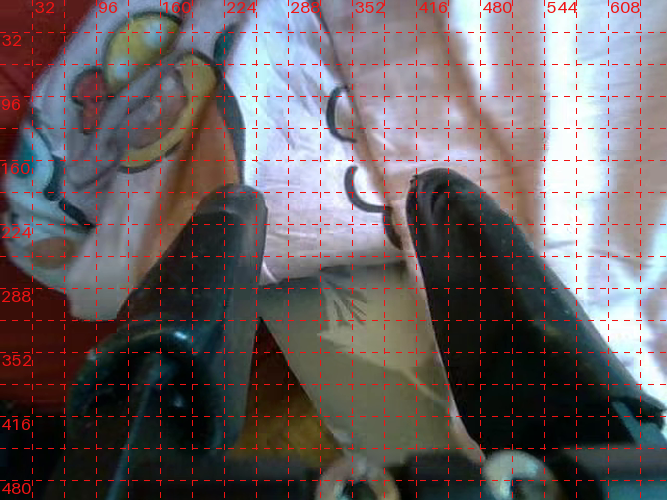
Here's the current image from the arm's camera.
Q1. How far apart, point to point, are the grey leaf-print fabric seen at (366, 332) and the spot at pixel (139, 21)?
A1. 207 mm

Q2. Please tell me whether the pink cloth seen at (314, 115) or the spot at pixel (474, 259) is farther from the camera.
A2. the pink cloth seen at (314, 115)

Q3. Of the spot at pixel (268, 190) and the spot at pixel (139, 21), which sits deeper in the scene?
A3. the spot at pixel (139, 21)

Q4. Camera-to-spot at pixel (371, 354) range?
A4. 168 mm

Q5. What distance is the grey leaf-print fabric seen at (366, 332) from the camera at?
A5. 169 mm

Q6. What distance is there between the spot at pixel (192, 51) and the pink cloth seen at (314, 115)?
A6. 78 mm

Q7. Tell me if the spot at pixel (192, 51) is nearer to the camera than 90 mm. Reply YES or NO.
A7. NO

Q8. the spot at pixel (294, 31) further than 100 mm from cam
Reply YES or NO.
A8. YES

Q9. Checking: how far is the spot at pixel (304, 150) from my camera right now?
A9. 182 mm

